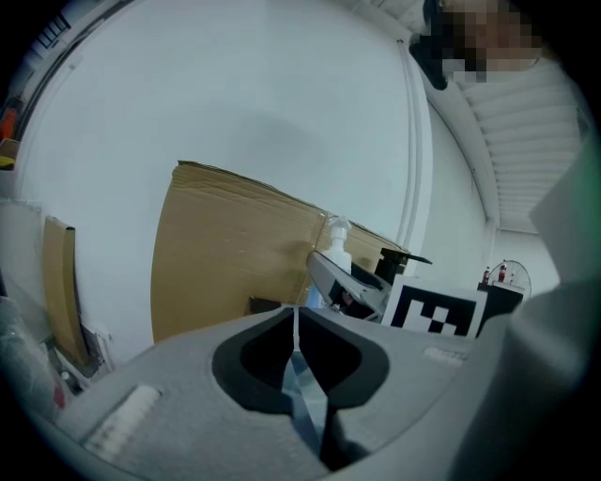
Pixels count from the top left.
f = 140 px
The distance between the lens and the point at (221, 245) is 9.1 in.
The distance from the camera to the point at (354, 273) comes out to 8.4 in.
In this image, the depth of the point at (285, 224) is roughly 10.1 in.
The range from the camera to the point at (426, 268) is 15.5 in.
